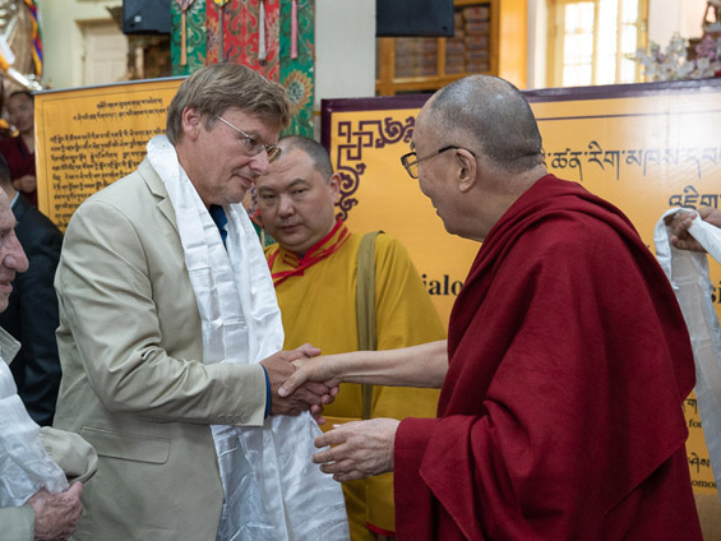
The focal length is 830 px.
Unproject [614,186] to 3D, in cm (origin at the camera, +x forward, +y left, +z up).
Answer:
(363, -110, 36)

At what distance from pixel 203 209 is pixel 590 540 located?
4.26 feet

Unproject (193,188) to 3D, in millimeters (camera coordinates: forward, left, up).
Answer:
(2305, 464, 228)

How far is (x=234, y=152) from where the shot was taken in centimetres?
231

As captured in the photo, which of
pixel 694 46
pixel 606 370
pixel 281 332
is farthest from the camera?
pixel 694 46

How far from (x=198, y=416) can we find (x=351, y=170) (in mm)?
2081

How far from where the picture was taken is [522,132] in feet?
6.26

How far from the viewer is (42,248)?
3.18 metres

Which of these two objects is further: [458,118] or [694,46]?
[694,46]

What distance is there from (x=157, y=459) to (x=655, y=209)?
8.01ft

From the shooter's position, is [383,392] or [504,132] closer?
[504,132]

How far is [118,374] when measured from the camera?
1.95 meters

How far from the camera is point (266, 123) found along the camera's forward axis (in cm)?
236

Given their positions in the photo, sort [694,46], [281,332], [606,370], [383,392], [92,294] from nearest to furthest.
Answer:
[606,370], [92,294], [281,332], [383,392], [694,46]

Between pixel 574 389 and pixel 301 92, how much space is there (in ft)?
8.55

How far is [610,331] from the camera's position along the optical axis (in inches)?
67.6

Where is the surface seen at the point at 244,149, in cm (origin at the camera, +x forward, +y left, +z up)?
(232, 32, 34)

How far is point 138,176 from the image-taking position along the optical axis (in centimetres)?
225

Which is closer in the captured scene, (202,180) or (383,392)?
(202,180)

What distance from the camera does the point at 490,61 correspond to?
10.0m

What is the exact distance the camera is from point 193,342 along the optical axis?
219 centimetres

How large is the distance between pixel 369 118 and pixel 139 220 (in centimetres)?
196

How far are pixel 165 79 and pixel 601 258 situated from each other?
110 inches
